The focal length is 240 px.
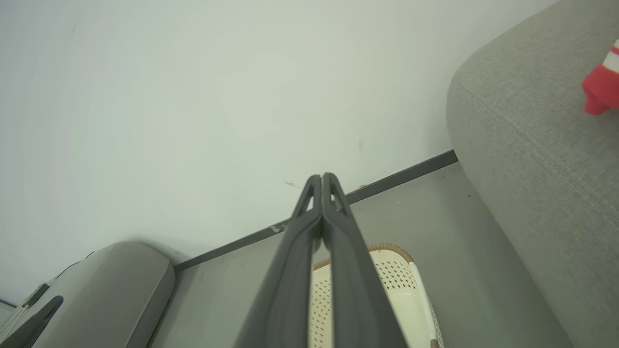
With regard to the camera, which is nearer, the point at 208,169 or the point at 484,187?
the point at 484,187

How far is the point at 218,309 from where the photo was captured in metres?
0.818

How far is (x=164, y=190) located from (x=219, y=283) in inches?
15.97

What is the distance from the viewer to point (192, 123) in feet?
2.064

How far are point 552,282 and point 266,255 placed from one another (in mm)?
757

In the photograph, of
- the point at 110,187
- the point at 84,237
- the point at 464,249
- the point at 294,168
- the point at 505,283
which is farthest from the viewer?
the point at 84,237

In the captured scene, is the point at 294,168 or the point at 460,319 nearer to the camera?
the point at 460,319

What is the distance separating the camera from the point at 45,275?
1.137 metres

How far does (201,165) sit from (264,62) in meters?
0.373

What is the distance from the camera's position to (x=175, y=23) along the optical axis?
18.79 inches

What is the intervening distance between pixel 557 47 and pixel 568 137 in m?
0.124

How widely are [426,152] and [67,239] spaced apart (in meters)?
1.570

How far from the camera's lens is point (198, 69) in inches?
21.10

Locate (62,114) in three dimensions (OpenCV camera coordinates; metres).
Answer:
(-0.687, -0.162, 0.636)

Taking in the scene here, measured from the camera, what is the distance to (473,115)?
1.000 feet

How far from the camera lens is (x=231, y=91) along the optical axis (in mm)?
562

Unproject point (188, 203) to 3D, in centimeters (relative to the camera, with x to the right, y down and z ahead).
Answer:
(-41.7, 10.8, 83.1)

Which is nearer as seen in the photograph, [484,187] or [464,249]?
[484,187]

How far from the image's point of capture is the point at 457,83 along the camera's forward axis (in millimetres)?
353

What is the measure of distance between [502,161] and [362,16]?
353 millimetres

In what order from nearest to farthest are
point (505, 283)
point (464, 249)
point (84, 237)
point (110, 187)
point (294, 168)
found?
point (505, 283) → point (464, 249) → point (294, 168) → point (110, 187) → point (84, 237)

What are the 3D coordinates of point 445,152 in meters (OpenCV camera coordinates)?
(0.350, -0.049, 0.605)

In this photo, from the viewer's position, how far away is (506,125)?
0.813 feet
